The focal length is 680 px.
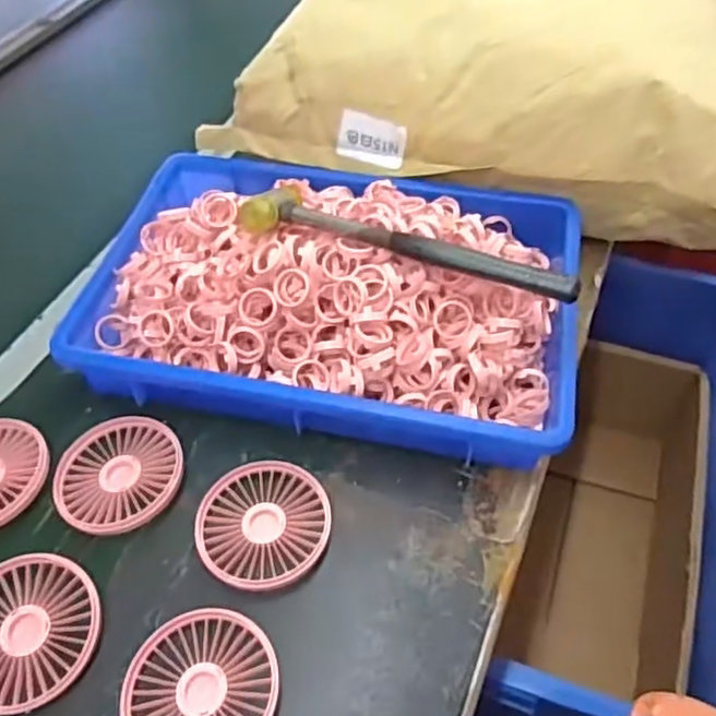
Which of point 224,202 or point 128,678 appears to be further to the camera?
point 224,202

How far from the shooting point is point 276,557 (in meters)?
0.438

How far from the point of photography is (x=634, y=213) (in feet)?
1.842

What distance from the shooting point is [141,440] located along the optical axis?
0.489m

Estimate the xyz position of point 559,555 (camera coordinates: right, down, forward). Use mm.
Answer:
(244, 239, 824)

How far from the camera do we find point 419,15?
569 millimetres

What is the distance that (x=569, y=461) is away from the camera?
89.0 cm

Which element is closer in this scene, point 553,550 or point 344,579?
point 344,579

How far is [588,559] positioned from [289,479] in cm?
49.8

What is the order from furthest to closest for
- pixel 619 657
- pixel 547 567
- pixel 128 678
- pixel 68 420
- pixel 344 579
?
pixel 547 567, pixel 619 657, pixel 68 420, pixel 344 579, pixel 128 678

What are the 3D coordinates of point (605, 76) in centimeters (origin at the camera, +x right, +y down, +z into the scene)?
(18.9, -21.5, 52.0)

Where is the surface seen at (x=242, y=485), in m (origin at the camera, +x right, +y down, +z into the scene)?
(-0.080, 0.089, 0.473)

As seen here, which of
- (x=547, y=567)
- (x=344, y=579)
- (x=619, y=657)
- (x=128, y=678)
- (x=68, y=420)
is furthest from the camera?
(x=547, y=567)

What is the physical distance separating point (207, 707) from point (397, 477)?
0.189 metres

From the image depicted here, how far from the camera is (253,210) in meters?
0.481

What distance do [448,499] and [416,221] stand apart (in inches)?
7.87

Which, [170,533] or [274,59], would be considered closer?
[170,533]

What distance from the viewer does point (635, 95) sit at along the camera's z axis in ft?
1.698

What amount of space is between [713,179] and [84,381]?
50.1 centimetres

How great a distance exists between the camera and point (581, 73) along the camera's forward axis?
0.525m

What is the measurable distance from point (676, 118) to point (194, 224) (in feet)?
1.227

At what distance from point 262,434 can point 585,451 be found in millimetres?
543

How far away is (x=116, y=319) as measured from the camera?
0.521 meters
